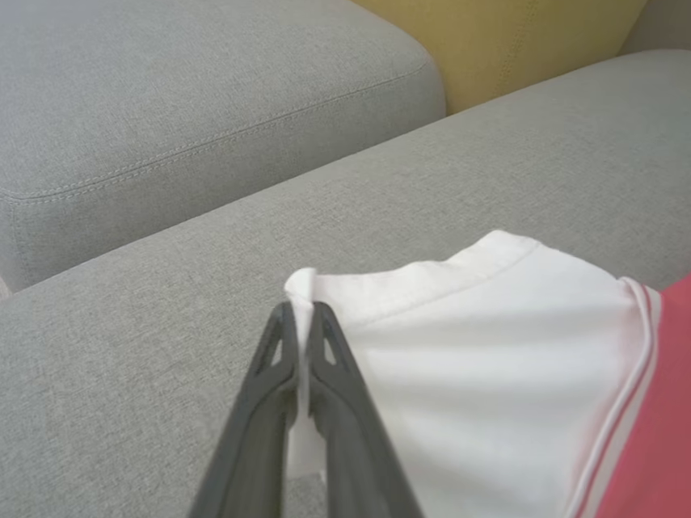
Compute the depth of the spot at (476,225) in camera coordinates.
9.9 inches

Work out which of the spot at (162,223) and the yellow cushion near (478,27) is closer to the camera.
The spot at (162,223)

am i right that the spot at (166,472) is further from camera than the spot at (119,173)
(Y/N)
N

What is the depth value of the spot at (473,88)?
22.6 inches

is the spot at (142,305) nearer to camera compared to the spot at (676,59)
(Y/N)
Y

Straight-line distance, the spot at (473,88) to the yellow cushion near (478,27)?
2.9 inches

